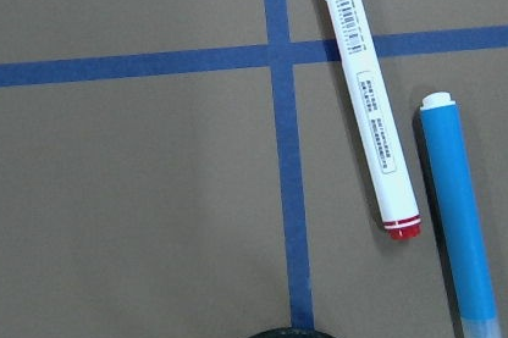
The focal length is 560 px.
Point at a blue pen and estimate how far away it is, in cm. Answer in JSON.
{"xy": [441, 125], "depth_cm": 23.9}
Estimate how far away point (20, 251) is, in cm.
24.4
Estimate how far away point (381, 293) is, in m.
0.248
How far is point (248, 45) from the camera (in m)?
0.251
